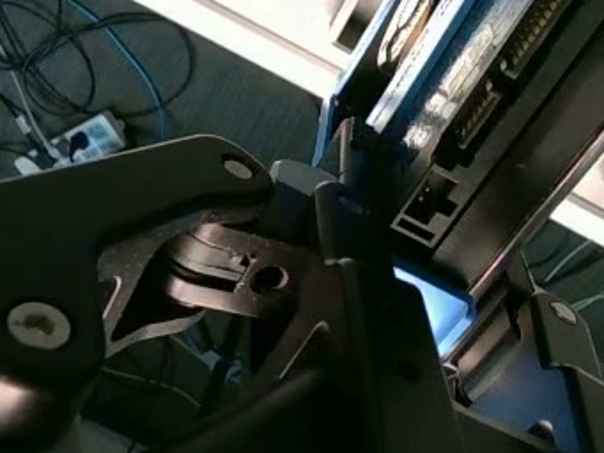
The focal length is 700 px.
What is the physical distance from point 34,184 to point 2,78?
1313mm

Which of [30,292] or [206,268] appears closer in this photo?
[30,292]

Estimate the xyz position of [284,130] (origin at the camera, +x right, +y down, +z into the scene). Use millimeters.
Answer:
(-31, -174, 1268)

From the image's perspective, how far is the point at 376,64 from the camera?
0.595ft

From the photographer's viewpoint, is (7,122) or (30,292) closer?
(30,292)

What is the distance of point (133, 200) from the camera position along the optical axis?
3.74 inches

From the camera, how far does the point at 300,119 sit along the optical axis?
1.25 meters

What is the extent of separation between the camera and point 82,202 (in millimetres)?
90

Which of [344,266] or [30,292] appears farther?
[344,266]

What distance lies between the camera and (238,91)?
4.068ft

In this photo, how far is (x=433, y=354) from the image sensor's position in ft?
0.30

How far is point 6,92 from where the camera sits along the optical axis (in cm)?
128.9

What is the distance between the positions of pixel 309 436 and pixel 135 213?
37 millimetres

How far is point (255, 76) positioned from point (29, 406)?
1190mm

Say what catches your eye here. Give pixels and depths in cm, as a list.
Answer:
- disk (523, 29): 11.5 cm

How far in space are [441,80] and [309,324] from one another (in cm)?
5.8

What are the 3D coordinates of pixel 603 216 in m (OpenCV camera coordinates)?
(0.177, -0.006, 0.402)

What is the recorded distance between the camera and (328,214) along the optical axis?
0.380 feet
